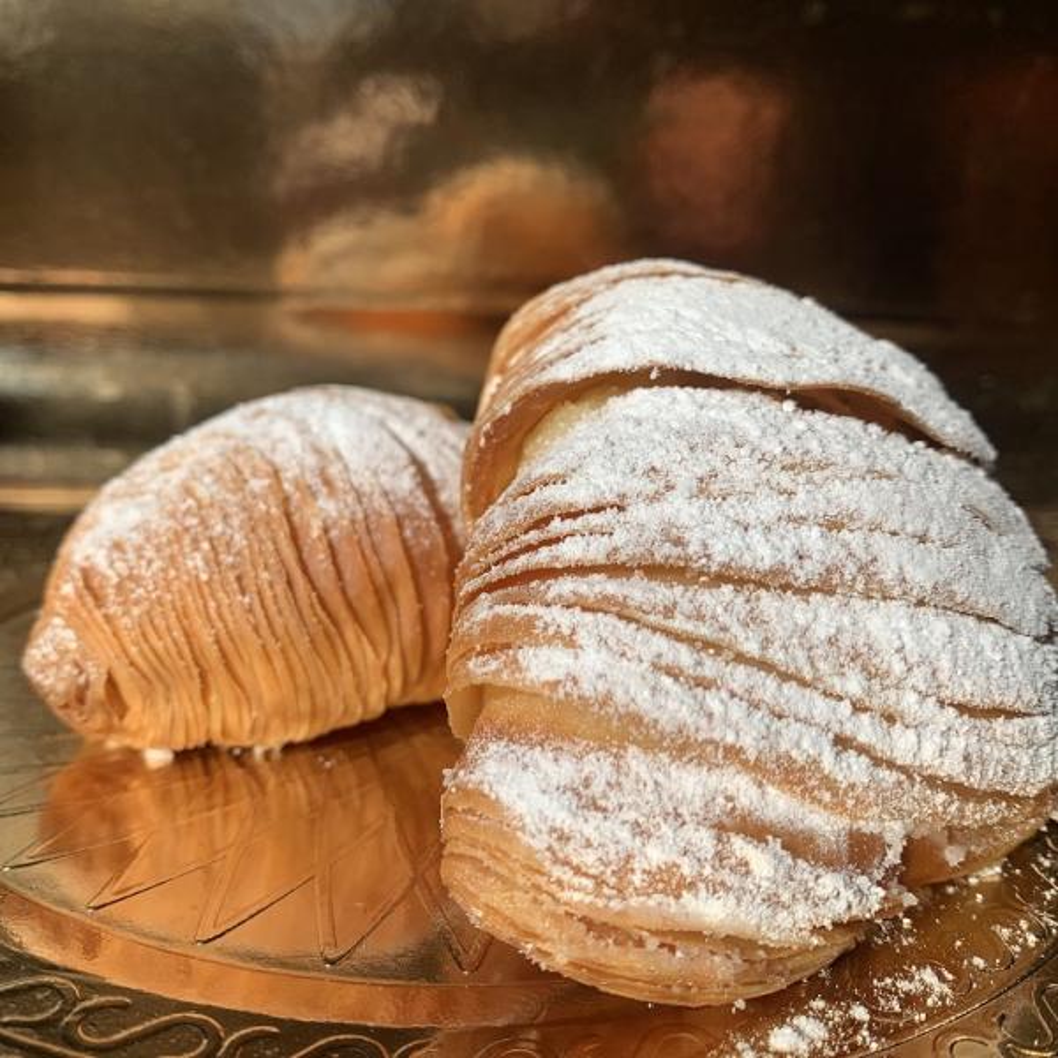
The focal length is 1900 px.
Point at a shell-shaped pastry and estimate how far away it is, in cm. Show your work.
Pixel: (260, 577)
Edge pixels: (41, 693), (457, 471)
Apparent size = sqrt((457 - 41)**2 + (693 - 471)**2) = 472 px
Physical size ~ 8.5 cm
Depth = focal length * physical size / apparent size = 1900 * 8.5 / 472 = 34.2 cm
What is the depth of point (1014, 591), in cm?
29.2
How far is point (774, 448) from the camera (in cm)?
28.6
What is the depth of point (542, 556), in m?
0.275
